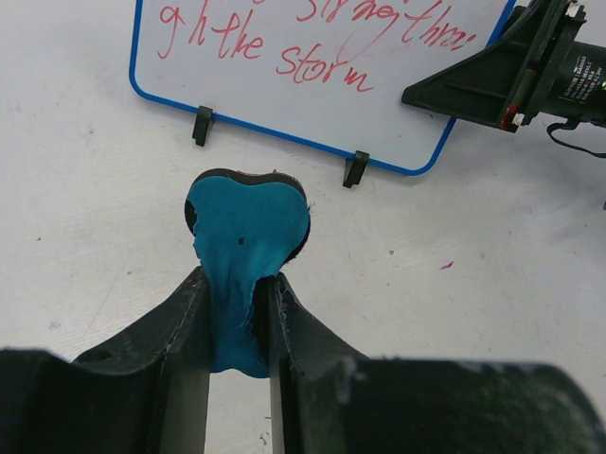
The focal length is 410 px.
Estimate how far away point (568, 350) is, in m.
0.378
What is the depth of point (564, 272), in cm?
40.4
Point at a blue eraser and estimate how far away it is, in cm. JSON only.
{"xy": [246, 236], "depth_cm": 12.0}
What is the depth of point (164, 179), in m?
0.385
